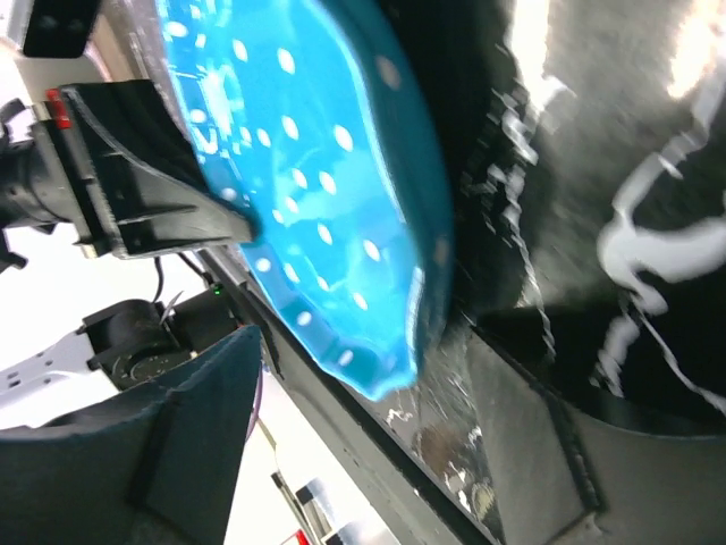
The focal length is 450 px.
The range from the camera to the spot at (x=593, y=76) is 81 millimetres.
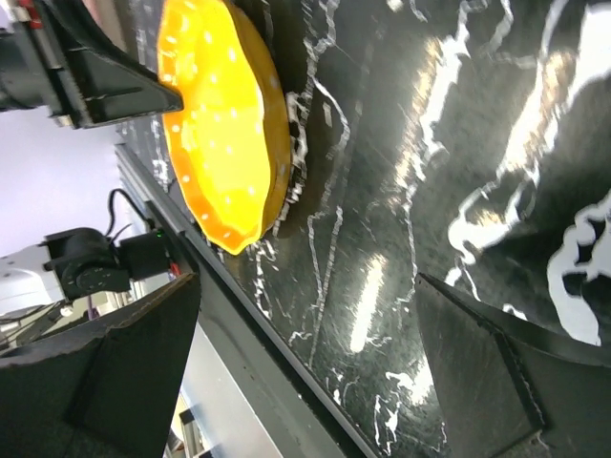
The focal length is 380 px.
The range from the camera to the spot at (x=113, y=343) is 84 millimetres.
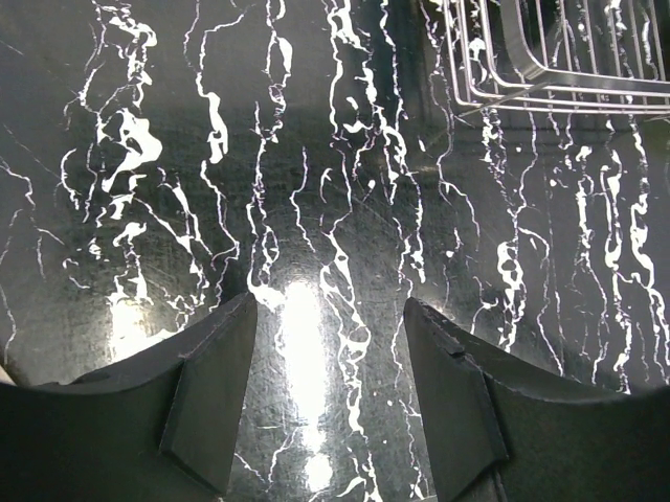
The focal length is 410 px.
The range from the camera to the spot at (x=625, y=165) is 420 millimetres.
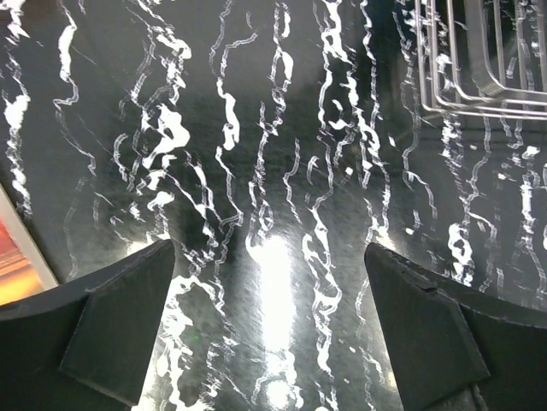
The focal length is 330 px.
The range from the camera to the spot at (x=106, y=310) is 90 millimetres.
